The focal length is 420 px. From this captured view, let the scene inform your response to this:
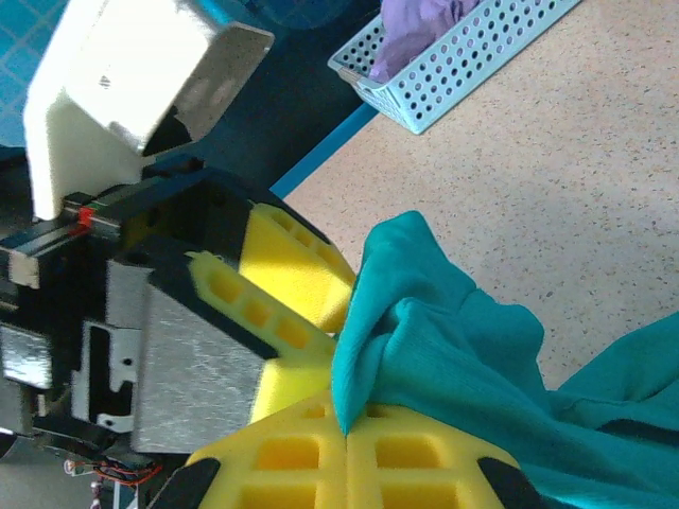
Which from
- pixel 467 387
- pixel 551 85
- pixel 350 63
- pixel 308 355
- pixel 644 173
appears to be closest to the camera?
pixel 467 387

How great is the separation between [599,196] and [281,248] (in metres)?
0.286

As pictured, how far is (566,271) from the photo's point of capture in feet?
1.007

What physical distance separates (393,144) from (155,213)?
44.7 cm

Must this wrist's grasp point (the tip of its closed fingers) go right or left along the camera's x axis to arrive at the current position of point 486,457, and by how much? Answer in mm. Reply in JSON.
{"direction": "right", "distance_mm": 21}

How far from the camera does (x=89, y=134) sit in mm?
122

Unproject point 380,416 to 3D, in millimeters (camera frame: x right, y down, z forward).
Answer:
(8, 30, 80)

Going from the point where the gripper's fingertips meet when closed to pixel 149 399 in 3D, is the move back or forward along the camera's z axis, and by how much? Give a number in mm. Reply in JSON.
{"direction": "forward", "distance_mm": 18}

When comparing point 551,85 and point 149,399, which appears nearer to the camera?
point 149,399

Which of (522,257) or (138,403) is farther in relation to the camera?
(522,257)

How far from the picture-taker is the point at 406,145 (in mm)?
516

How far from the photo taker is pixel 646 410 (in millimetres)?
198

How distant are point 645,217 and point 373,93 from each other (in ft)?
1.136

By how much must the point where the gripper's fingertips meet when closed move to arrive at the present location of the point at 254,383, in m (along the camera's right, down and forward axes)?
(-0.023, -0.004, 0.010)

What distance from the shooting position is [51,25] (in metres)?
0.482

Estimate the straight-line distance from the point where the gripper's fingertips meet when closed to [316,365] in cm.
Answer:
1.8

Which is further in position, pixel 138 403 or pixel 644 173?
pixel 644 173

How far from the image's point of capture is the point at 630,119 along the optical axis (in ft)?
1.156

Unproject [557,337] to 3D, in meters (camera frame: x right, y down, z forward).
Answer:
(0.149, 0.054, 0.283)

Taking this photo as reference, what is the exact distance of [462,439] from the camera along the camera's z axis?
0.226 feet

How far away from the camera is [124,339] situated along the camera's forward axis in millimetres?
108

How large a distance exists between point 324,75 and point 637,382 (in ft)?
1.864

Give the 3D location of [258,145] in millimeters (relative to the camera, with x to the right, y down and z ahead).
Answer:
(-129, -176, 645)

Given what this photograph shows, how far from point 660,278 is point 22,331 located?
33.2cm

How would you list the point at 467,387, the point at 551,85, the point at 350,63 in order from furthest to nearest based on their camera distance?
the point at 350,63 > the point at 551,85 > the point at 467,387

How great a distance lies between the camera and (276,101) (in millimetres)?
623

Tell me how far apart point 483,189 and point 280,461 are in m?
0.376
